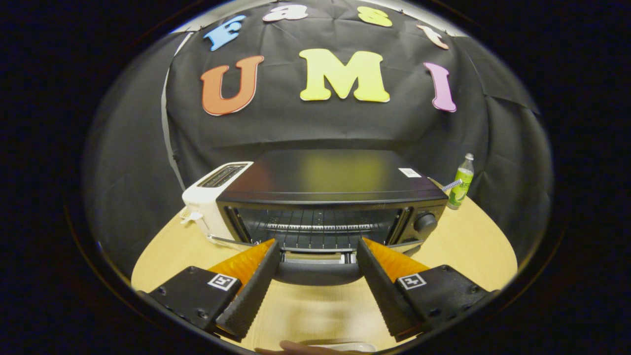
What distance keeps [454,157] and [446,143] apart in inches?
4.15

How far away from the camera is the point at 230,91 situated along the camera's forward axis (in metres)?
0.467

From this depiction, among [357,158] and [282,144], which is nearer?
[357,158]

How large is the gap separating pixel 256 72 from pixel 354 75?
0.378 metres

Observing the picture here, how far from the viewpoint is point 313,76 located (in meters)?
0.465

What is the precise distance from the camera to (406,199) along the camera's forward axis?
16.6 cm

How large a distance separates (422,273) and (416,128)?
25.21 inches

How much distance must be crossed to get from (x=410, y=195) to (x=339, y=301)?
21.9 centimetres

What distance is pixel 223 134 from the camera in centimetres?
53.5

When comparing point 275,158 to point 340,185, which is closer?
point 340,185

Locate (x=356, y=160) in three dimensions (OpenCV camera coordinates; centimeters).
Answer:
(6.8, -5.0, 29.0)

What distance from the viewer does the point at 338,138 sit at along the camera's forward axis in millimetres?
544

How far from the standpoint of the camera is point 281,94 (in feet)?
1.600

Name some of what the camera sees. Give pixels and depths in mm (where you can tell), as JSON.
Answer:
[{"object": "round control knob", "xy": [425, 223], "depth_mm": 173}, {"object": "white slot toaster", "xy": [210, 197], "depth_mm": 226}, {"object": "toaster oven", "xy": [329, 197], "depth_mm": 175}, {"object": "pale wooden table", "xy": [473, 241]}, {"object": "wire rack", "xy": [318, 227]}, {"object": "green drink bottle", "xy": [461, 182]}]

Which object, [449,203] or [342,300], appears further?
[449,203]

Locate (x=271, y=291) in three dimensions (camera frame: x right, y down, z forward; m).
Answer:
(-0.084, 0.216, 0.214)

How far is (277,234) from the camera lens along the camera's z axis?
0.298 metres

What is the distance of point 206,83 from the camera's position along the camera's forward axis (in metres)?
0.434
